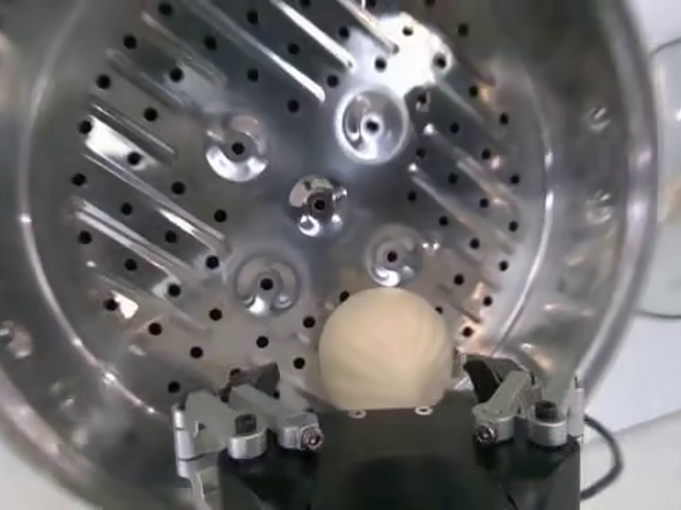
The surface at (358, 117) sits 244 millimeters from the camera.
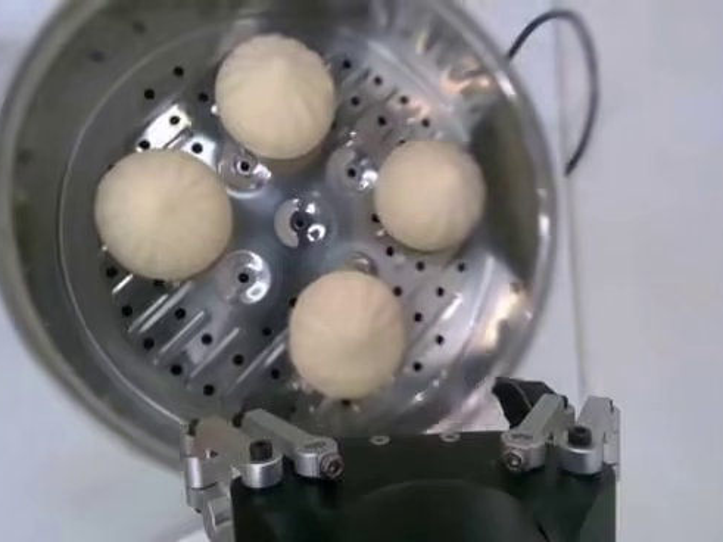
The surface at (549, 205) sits 282 millimeters from the camera.
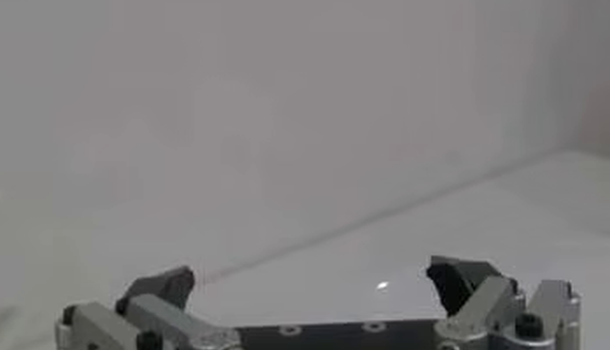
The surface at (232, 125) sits 583 millimeters from the camera.
